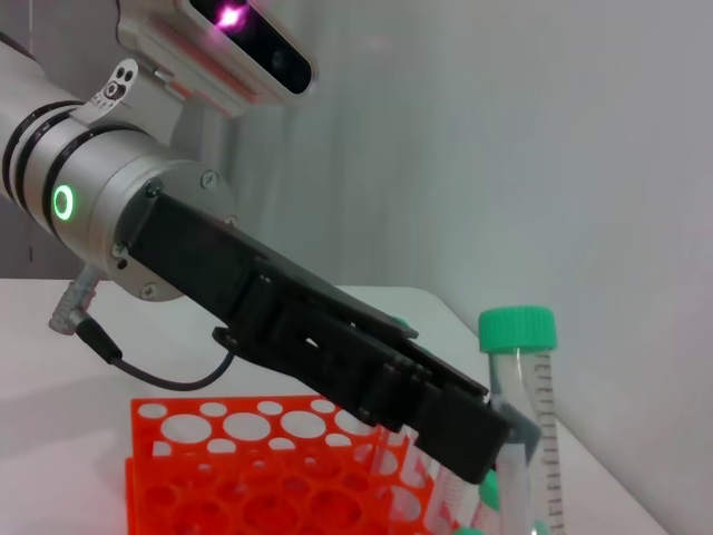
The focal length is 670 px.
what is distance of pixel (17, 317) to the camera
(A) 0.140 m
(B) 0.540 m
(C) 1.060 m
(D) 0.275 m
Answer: (B)
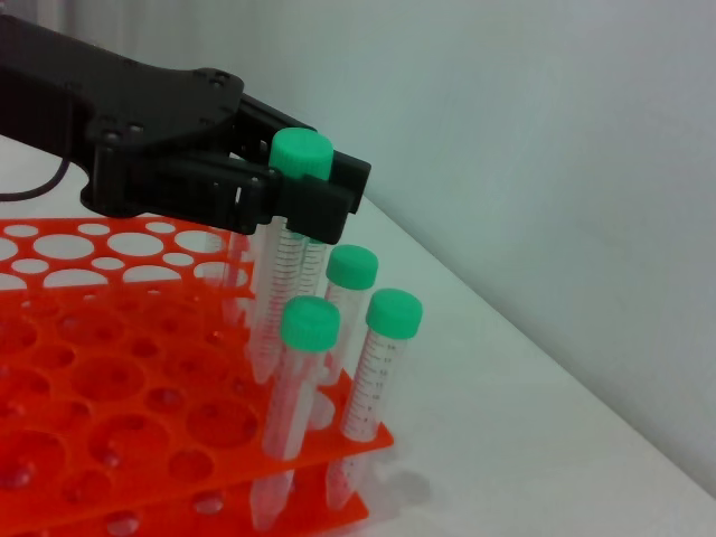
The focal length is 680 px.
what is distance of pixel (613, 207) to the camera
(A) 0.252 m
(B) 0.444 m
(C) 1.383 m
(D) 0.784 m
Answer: (B)
